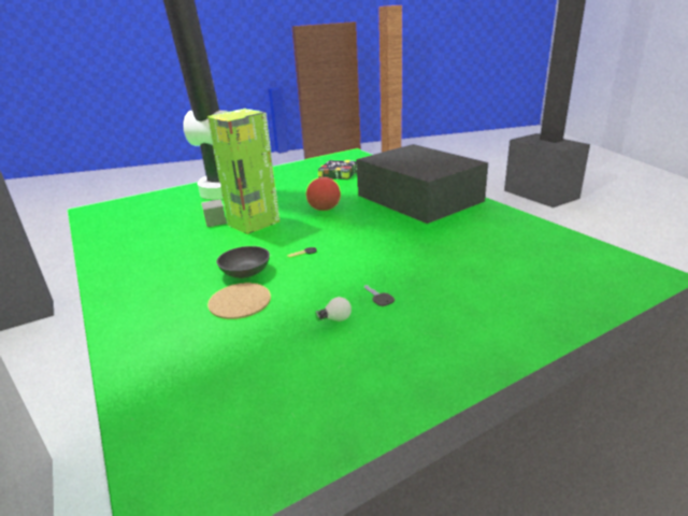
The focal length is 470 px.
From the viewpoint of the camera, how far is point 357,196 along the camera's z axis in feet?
3.34

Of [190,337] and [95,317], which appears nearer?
[190,337]

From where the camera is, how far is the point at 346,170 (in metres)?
1.10

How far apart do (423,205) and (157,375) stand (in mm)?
534

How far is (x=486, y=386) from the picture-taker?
0.49 meters

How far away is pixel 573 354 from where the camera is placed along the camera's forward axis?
0.34 meters

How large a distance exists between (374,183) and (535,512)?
0.69 meters

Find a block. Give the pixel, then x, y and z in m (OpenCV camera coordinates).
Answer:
[214, 213], at (-0.249, -0.086, 0.902)

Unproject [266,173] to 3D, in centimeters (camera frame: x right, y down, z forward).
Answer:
(-14.3, -15.4, 85.8)

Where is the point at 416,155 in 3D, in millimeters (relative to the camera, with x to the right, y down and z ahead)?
(151, -214, 979)

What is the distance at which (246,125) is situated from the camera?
80.0 centimetres

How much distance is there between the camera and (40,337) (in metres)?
1.77

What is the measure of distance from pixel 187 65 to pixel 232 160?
10.38 inches

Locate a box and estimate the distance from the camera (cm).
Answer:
(421,182), 84.2 cm

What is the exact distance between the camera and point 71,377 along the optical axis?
1558 mm

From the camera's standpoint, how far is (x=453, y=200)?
88.6 cm

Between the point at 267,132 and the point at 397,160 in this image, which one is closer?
the point at 267,132

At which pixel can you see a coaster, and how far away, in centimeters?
[239,301], 65.8 centimeters

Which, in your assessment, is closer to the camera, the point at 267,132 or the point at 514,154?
the point at 267,132

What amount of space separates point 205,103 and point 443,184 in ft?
1.67
